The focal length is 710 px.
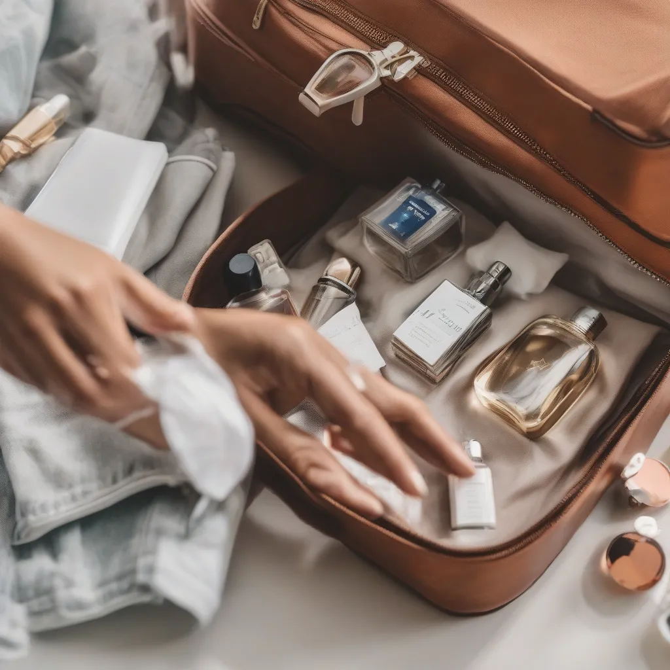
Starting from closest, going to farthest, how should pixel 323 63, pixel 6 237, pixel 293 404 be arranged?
1. pixel 6 237
2. pixel 293 404
3. pixel 323 63

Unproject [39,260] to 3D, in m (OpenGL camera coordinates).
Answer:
(-0.16, 0.04, -0.39)

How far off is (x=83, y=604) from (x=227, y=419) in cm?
20

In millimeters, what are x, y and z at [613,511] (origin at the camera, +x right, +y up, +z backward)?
(227, -144, -579)

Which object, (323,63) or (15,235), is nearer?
(15,235)

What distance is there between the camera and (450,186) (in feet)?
2.24

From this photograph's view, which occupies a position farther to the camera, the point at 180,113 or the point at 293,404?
the point at 180,113

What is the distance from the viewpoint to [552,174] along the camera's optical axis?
1.78 feet

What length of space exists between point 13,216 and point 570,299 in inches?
18.0

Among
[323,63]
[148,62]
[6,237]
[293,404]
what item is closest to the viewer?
[6,237]

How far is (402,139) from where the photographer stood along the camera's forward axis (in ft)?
2.09

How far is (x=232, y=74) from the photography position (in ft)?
2.28

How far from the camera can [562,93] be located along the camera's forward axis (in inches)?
19.9

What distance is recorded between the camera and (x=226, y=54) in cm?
68

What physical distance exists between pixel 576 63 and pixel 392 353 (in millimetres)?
265

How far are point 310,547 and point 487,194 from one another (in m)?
0.35

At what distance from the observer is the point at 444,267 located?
2.13ft

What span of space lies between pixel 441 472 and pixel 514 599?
12 cm

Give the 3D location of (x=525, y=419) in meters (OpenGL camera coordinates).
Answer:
(0.15, -0.07, -0.57)

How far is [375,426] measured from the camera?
1.48ft

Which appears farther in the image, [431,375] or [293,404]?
[431,375]

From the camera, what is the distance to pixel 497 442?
1.88 ft

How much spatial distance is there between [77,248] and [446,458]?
0.90 feet
